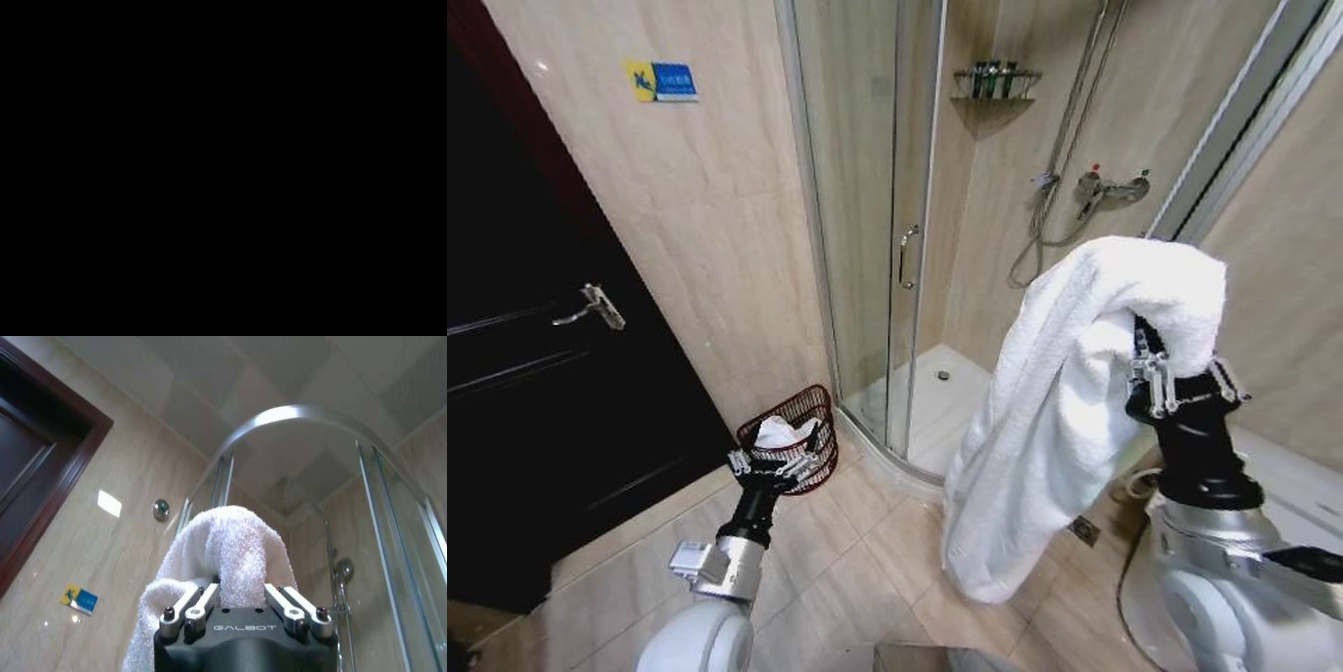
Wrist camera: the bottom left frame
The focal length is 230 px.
**distance the towel at pixel (235, 547) and the point at (388, 427)
Give it in metres. Roughly is fine. Format: JSON**
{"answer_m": 1.38}

**I need to know: is the towel at pixel (235, 547) nearer the camera than the point at (19, 611) is? Format: JSON**
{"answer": true}

**Find the distance between the point at (249, 549) and the camera. Give it in metres. Roughly is fine. Format: JSON**
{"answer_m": 0.20}

**Pick the farther one: the point at (112, 392) or the point at (388, 427). Format: JSON**
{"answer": "point at (112, 392)"}

**For this image, determine the depth of the point at (208, 414). Give it in metres. Roughly is fine. Format: JSON**
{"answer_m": 1.38}

